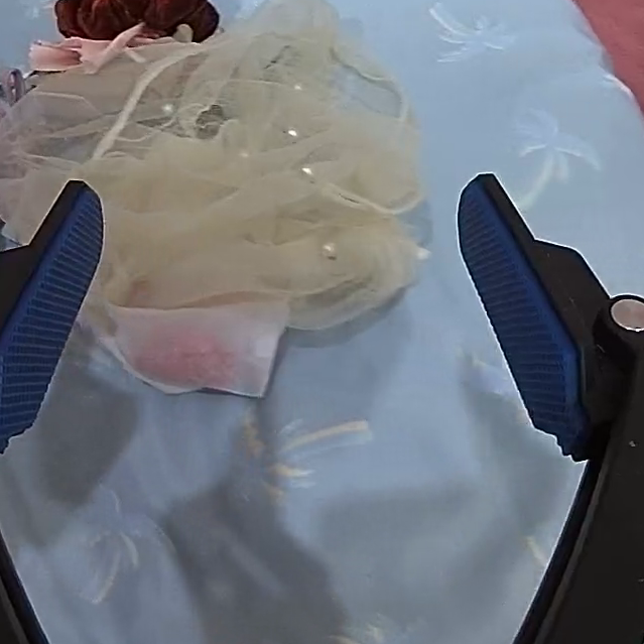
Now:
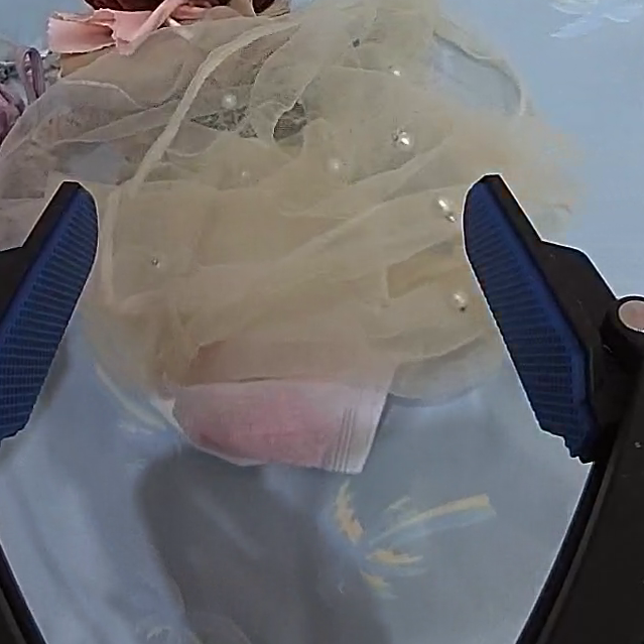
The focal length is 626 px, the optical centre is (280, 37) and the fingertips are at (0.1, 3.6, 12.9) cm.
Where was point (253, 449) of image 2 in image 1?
[177, 379]
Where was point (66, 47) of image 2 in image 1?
[43, 67]
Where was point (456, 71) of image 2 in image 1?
[353, 89]
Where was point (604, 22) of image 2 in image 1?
[484, 49]
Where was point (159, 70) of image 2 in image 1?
[117, 86]
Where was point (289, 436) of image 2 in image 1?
[207, 368]
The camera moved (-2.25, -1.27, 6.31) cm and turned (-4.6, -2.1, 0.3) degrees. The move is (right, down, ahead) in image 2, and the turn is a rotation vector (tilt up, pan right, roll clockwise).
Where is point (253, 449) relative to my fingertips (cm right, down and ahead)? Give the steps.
Same point in image 1: (177, 379)
Lens distortion: too large to triangulate
Depth by eye ≈ 15.0 cm
Right of the camera ≈ -0.8 cm
Down from the camera ≈ 11.7 cm
From the fingertips = (right, down, depth) - fingertips = (-0.8, 11.7, 15.0) - (0.1, 3.6, 12.9) = (-0.9, 8.1, 2.1) cm
Would the fingertips close on that exact spot? no
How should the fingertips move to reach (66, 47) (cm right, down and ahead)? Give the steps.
Same point in image 1: (43, 67)
Lens distortion: small
With the camera's turn undone = (43, 67) rotated by (4.6, 2.1, -0.3) degrees = (69, 18)
Disparity in y = 18 - 47 = -29 px
Pixels from centre = 18 - 37 = -19 px
Depth = (focal length × move down - pixels from centre × move ahead) / disparity = (626 × (-1.27) - (-19) × 6.31) / (-29) = (-795.02 - (-119.89)) / (-29) = -675.13 / (-29) = 23.3 cm
Right of the camera ≈ -8.3 cm
Down from the camera ≈ 0.4 cm
From the fingertips = (right, down, depth) - fingertips = (-8.3, 0.4, 23.3) - (0.1, 3.6, 12.9) = (-8.4, -3.2, 10.4) cm
Would the fingertips close on that exact spot? no
